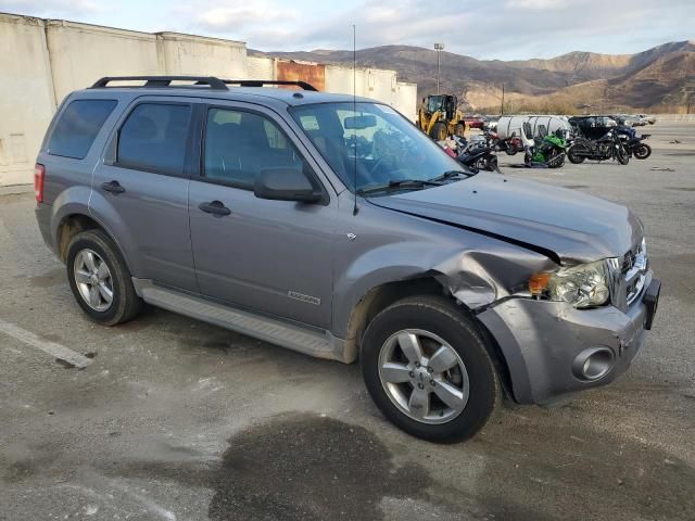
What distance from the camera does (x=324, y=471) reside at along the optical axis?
9.37ft

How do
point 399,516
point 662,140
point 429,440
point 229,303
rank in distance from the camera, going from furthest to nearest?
point 662,140, point 229,303, point 429,440, point 399,516

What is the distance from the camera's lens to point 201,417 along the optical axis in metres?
3.37

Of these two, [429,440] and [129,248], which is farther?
[129,248]

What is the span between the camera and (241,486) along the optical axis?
9.00 ft

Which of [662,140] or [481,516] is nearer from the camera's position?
[481,516]

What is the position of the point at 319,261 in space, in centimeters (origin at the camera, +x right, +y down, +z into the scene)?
(-16, 0, 328)

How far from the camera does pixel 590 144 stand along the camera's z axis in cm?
2008

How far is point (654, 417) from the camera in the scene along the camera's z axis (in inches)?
131

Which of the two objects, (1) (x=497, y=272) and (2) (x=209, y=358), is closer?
(1) (x=497, y=272)

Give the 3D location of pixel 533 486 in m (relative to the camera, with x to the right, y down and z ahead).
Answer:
(0.88, 1.07, 2.74)

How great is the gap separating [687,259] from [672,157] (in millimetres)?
17317

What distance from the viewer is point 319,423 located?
3295 mm

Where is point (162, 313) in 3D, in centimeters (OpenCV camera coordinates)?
(-159, 45, 500)

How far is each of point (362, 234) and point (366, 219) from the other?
0.28 feet

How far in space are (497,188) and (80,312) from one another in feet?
12.0

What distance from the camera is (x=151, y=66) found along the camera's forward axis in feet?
55.2

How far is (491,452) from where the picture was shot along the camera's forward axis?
119 inches

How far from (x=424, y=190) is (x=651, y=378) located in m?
1.96

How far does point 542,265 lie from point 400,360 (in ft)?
3.04

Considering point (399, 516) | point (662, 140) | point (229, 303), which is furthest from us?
point (662, 140)

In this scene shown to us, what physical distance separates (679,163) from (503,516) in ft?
65.8

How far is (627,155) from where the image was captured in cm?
1958
